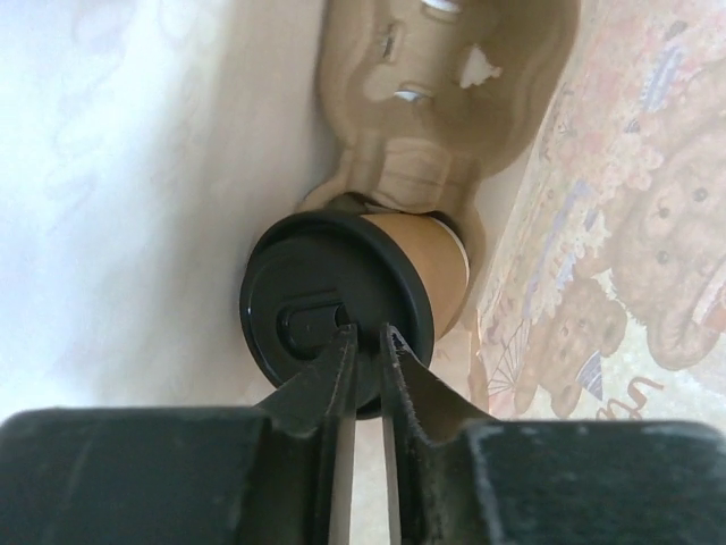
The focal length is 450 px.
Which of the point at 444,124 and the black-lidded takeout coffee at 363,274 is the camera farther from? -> The point at 444,124
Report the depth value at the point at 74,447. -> ~3.2 cm
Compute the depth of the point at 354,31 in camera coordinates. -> ~16.6 cm
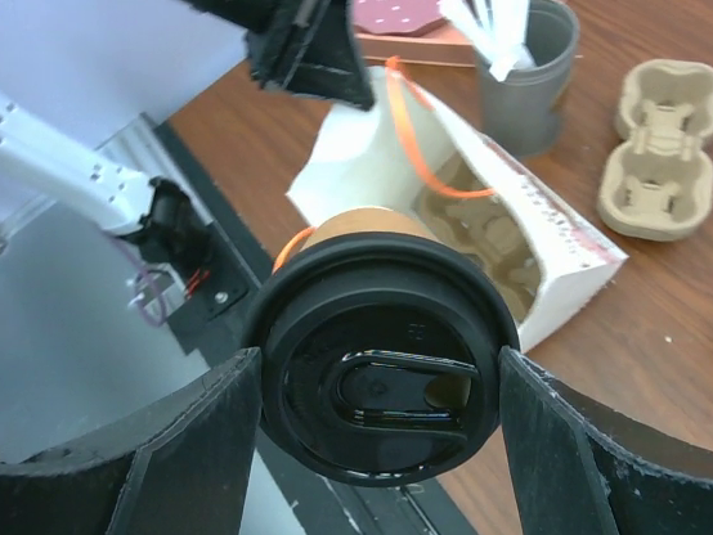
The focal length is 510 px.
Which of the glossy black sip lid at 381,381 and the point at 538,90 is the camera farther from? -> The point at 538,90
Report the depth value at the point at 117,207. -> ~54.3 cm
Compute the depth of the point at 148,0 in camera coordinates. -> ~72.8 cm
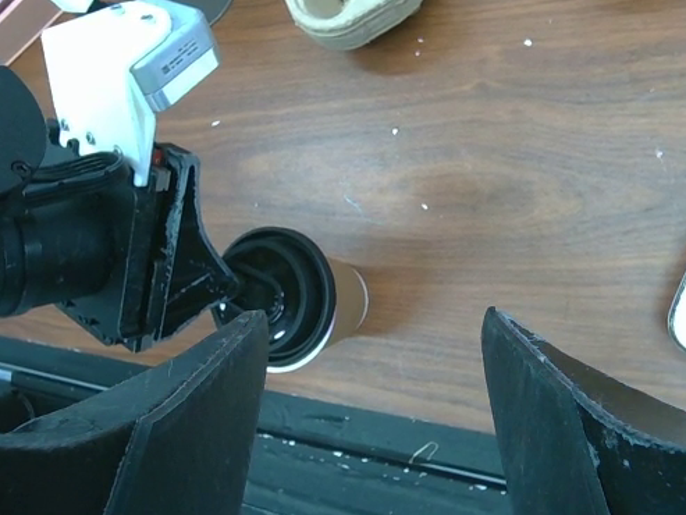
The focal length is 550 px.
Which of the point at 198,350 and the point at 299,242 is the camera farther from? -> The point at 299,242
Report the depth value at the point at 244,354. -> ~12.9 cm
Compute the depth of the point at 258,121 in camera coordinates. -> ~48.5 cm
